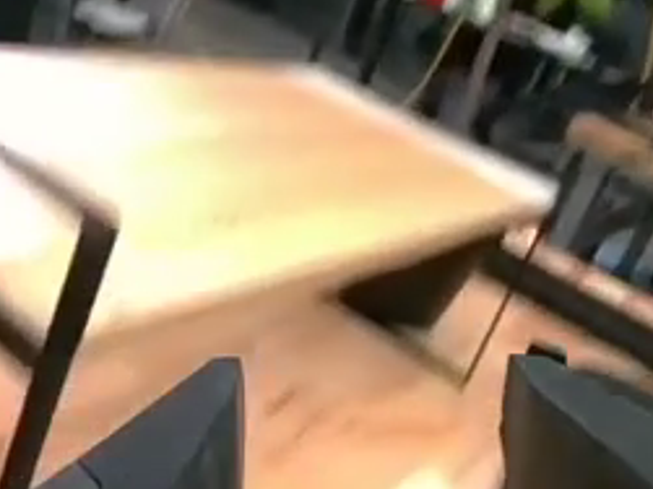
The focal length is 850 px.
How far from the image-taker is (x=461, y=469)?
494 millimetres

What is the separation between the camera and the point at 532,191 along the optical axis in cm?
52.1

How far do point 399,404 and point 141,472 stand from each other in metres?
0.477

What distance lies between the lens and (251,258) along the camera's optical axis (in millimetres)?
290

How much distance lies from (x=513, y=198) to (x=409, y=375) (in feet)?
0.516

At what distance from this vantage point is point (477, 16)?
4318mm

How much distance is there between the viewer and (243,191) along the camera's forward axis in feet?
1.142

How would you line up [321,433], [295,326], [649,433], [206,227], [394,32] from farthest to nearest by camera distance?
1. [394,32]
2. [295,326]
3. [321,433]
4. [206,227]
5. [649,433]

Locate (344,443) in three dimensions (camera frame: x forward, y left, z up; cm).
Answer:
(47.7, -1.0, -11.3)

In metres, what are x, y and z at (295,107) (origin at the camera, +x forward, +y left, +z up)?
(0.504, 0.019, 0.081)

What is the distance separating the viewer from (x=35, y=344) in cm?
20.1

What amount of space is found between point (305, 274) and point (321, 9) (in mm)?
4731

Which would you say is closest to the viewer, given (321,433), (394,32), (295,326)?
(321,433)

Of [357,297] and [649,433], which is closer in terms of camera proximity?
[649,433]

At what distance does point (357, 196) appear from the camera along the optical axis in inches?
15.57

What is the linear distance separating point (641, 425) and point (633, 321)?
2.430 feet

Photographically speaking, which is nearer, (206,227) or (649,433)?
(649,433)

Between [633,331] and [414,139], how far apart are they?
34.2cm

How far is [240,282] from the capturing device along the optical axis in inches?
10.61

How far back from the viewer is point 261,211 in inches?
13.25

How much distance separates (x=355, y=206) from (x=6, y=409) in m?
0.196

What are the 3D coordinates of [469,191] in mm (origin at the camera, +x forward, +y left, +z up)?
(466, -78, 29)
